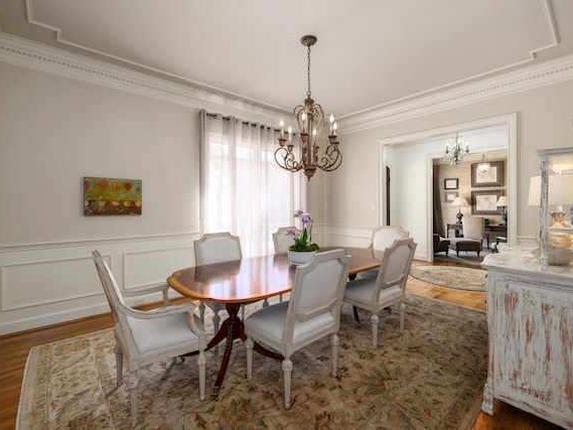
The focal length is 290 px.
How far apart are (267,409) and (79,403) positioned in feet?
3.94

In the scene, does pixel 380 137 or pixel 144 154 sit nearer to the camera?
pixel 144 154

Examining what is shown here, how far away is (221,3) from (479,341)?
3.62m

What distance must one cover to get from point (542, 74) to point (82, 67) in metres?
5.21

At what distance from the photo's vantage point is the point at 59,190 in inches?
123

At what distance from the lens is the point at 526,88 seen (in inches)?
135

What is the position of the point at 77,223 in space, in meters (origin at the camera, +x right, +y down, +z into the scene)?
(-2.30, 0.09, 3.24)

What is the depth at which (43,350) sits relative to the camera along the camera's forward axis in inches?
100

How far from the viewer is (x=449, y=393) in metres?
1.87

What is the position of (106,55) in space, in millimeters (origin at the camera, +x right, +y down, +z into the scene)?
(-1898, -1680, 3099)

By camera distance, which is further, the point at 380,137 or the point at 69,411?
the point at 380,137

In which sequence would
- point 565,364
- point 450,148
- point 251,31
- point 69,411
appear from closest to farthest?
1. point 565,364
2. point 69,411
3. point 251,31
4. point 450,148

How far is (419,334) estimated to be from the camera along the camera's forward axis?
271 cm

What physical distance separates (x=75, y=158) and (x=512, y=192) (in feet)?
16.9

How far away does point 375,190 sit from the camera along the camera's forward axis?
505 centimetres

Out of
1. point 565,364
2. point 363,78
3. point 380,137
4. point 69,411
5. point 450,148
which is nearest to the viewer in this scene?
point 565,364

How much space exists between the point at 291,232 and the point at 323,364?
3.80ft

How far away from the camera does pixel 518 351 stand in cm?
160

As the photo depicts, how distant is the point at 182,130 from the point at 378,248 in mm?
3047

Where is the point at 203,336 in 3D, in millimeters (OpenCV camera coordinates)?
(-527, 784, 1865)

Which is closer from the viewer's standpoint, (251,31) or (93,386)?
(93,386)

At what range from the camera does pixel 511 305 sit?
161 cm

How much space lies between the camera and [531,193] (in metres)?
2.45
